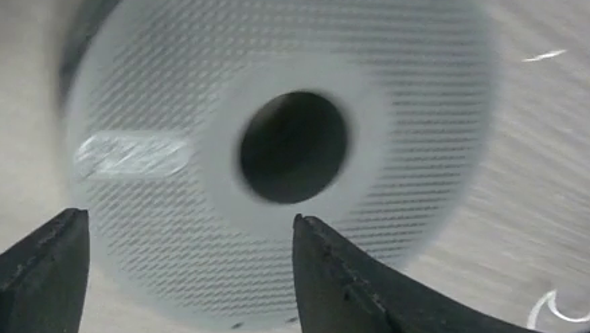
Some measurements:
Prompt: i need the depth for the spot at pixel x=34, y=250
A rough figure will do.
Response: It's about 11 cm away.

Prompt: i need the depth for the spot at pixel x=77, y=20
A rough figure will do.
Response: It's about 26 cm away.

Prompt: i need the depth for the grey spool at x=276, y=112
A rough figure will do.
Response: It's about 26 cm away.

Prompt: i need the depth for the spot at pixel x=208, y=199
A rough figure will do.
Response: It's about 25 cm away.

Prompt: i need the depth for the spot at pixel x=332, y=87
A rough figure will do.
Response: It's about 25 cm away.

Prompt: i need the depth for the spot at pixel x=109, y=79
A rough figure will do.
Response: It's about 21 cm away.

